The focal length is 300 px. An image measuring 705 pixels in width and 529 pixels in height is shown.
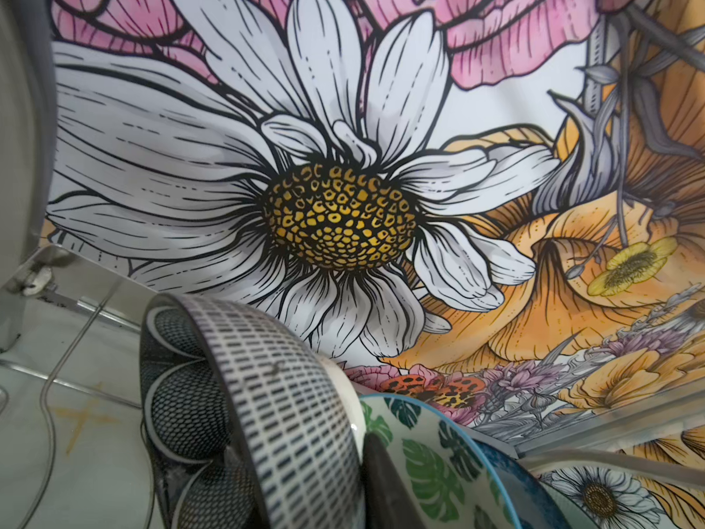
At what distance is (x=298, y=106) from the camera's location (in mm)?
155

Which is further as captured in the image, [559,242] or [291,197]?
[559,242]

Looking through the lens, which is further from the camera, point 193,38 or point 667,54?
point 667,54

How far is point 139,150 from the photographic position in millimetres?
156

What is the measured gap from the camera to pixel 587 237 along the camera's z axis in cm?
24.3

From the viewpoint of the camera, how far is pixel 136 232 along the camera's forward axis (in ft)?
0.610

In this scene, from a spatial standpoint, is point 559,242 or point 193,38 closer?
point 193,38

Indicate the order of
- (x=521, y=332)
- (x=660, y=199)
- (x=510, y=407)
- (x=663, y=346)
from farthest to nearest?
(x=510, y=407)
(x=663, y=346)
(x=521, y=332)
(x=660, y=199)

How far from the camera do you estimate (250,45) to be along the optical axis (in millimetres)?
137

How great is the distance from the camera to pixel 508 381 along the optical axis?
1.267 feet

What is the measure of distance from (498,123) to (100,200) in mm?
235

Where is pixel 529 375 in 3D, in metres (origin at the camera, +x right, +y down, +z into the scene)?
(0.218, 0.129, 0.380)

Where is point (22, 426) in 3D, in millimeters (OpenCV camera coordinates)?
(-154, 70, 123)

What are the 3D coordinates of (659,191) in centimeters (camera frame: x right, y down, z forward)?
(20.9, -4.6, 22.4)

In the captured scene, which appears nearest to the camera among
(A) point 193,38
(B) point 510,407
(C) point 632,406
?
(A) point 193,38

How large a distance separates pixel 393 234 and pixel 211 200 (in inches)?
4.80

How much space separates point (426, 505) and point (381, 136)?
0.187m

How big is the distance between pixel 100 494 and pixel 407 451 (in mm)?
155

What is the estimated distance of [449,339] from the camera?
0.308 meters

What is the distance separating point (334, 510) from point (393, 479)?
0.017m

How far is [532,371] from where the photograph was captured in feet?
1.235

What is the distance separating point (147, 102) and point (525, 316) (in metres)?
0.332

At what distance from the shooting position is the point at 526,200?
213 millimetres
